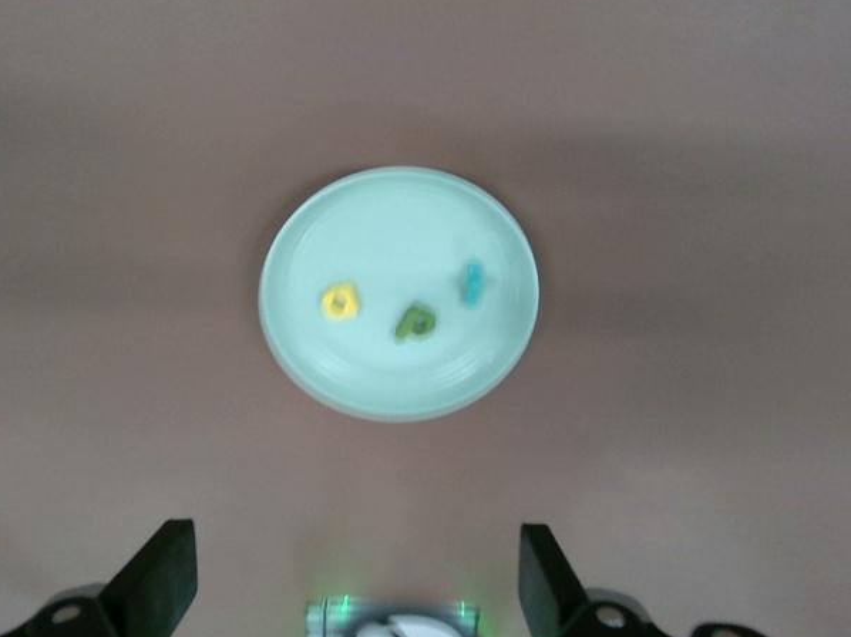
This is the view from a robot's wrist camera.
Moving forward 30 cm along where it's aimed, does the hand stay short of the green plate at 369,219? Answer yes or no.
no

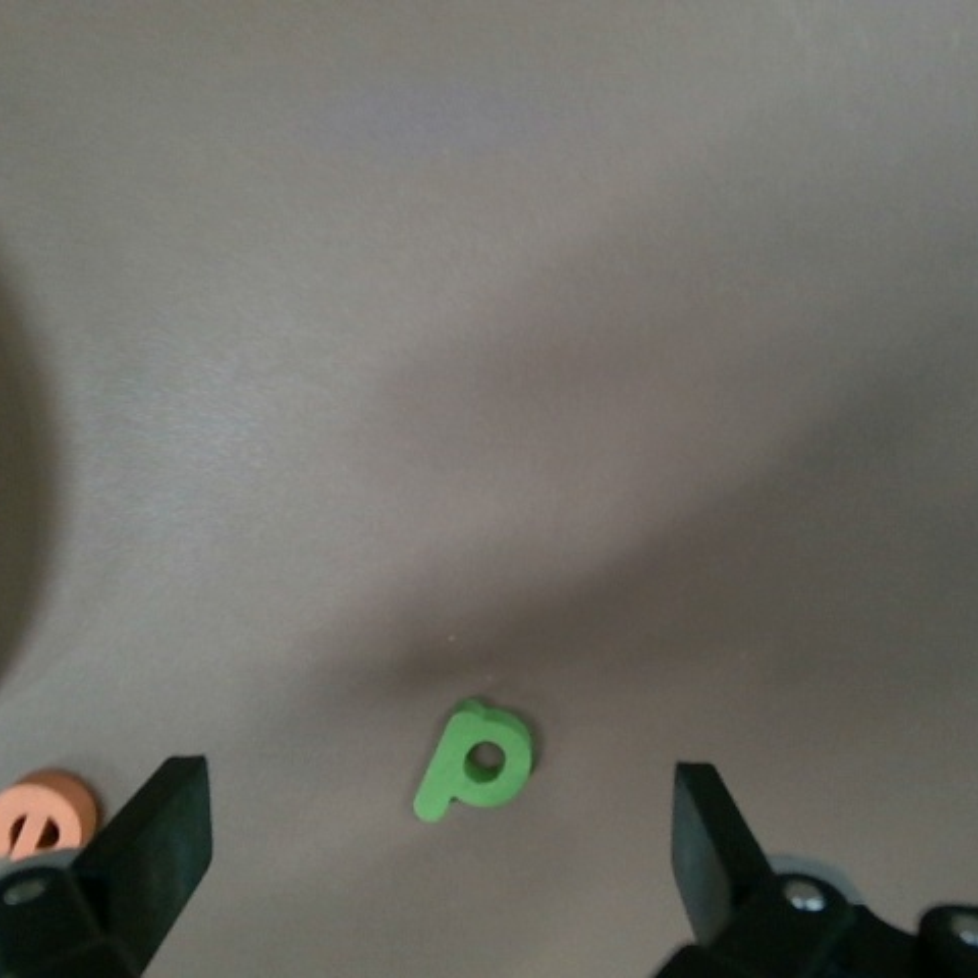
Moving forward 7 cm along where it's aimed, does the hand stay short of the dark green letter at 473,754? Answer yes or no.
no

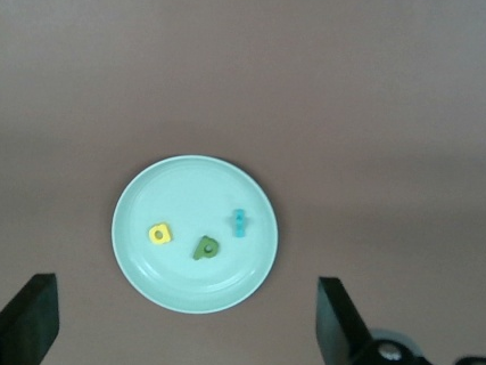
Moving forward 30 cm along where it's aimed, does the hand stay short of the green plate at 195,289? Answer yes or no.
yes

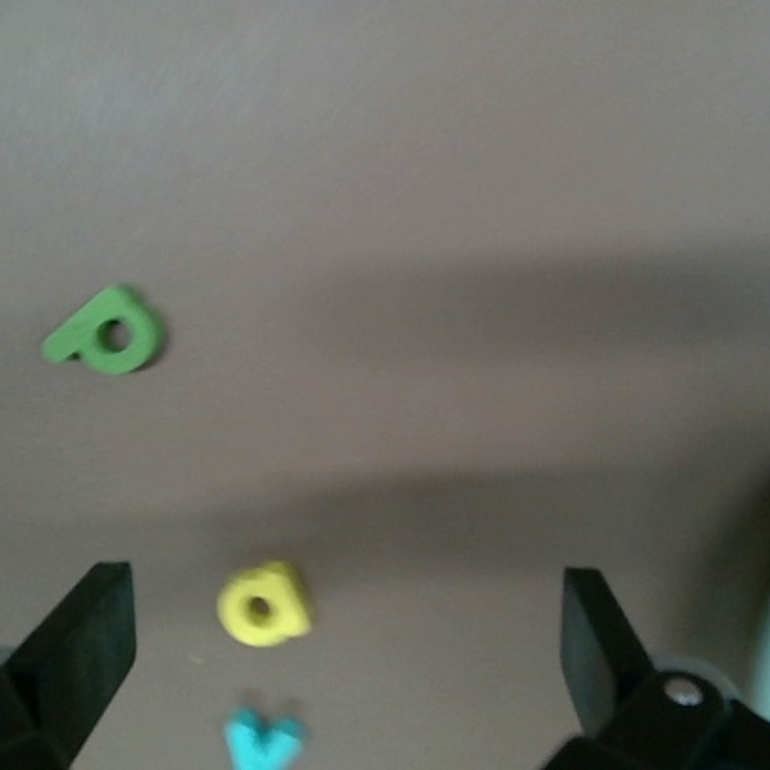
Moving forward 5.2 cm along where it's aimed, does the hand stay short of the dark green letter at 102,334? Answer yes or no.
yes

